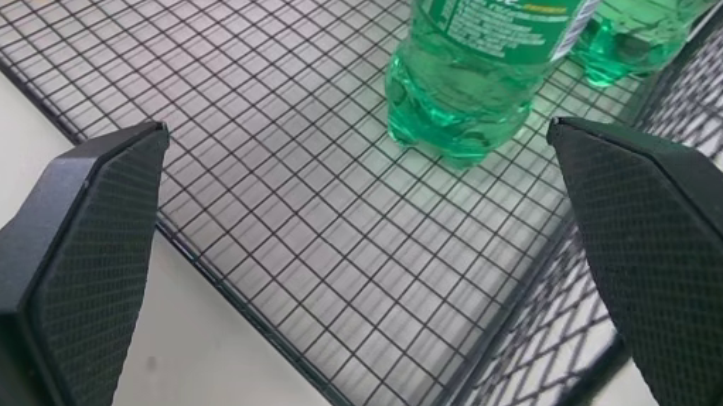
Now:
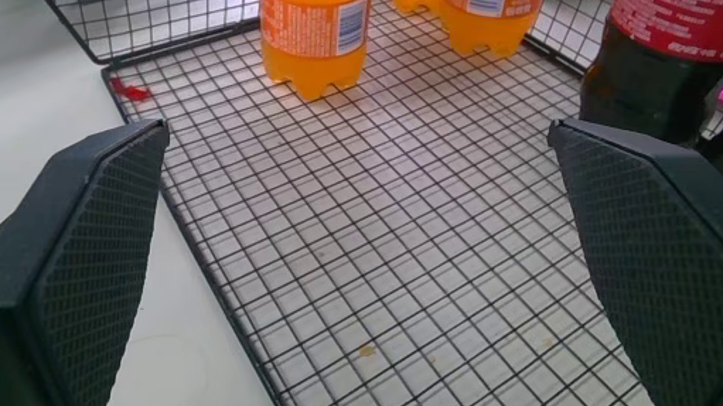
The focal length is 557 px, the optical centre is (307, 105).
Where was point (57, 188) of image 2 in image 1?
on the gripper
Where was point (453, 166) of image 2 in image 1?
out of view
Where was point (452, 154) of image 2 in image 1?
out of view
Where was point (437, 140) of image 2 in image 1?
out of view
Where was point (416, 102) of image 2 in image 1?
out of view
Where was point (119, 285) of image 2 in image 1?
on the gripper
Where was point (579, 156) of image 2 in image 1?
on the gripper
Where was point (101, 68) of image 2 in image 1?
out of view
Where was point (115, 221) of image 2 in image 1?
on the gripper
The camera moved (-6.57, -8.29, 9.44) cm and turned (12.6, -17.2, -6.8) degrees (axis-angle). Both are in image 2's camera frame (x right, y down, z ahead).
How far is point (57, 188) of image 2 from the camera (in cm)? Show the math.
Match in image 1: it moves with the camera, so can't triangulate
Depth by eye ~ 7.0 cm
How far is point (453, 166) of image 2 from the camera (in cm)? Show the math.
Match in image 1: out of view, so can't triangulate
Depth by eye ~ 30.0 cm
